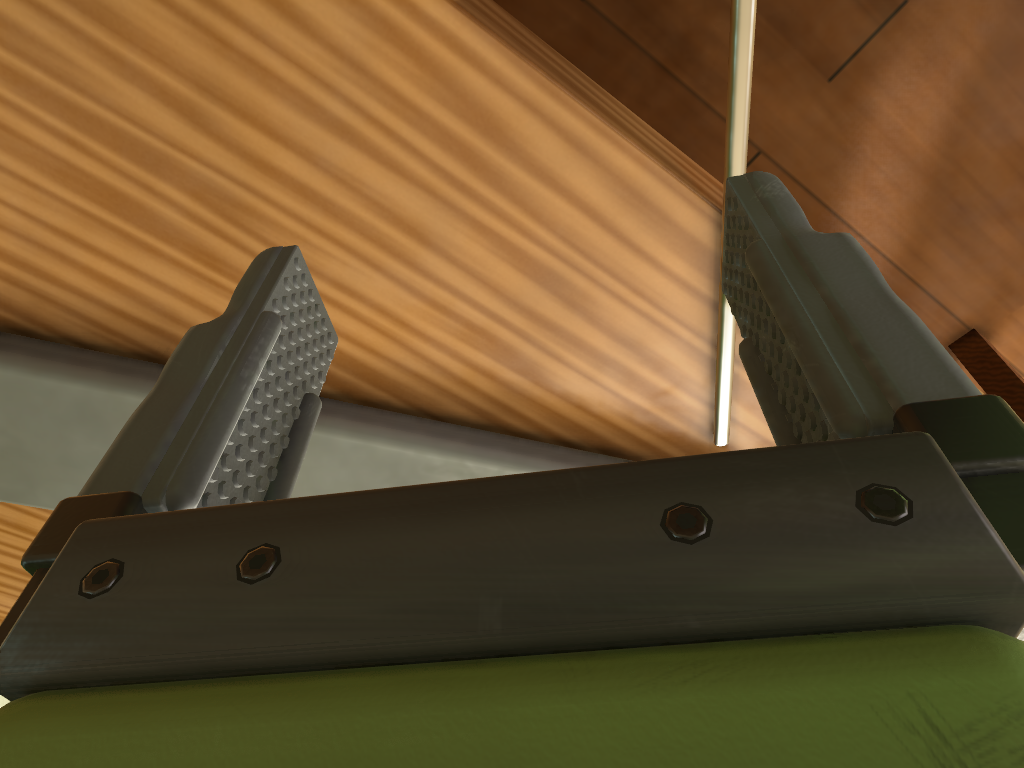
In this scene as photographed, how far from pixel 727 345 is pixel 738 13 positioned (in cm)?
16.6

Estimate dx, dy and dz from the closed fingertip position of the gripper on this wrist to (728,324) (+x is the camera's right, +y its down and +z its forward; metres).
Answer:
(0.117, -0.005, 0.200)

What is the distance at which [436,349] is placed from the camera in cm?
37.6

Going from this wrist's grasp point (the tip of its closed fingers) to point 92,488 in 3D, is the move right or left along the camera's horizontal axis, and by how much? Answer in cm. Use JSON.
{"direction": "left", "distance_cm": 6.2}

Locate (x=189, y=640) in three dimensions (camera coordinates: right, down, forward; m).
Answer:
(-0.030, 0.024, 0.061)

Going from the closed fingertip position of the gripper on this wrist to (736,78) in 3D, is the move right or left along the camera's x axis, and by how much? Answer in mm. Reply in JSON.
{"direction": "right", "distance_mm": 93}

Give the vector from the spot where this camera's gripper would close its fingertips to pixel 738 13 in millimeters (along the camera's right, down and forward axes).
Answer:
(89, -118, 104)

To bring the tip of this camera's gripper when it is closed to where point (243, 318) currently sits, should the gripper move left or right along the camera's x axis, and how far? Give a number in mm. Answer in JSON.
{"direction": "left", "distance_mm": 53}

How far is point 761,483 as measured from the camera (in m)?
0.063

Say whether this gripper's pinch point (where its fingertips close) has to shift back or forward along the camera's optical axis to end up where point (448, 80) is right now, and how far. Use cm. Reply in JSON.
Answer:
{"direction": "forward", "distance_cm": 12.9}

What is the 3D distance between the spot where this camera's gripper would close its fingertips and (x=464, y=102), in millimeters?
167

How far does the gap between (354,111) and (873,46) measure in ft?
3.126

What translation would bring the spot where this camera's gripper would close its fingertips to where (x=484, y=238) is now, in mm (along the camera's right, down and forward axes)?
(-14, -46, 178)

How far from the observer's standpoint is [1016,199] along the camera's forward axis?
3.557ft

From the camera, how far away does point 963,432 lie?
0.074m

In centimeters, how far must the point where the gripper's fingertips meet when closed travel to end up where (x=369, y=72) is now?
17.7

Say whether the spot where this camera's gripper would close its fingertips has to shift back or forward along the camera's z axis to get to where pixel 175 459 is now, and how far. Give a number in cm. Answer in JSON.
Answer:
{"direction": "back", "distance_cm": 5.4}

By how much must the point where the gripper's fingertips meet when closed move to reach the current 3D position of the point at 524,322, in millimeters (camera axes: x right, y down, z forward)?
(7, -7, 211)

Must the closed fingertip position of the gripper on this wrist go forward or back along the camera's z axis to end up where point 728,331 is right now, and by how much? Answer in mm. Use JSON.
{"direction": "forward", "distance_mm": 203}
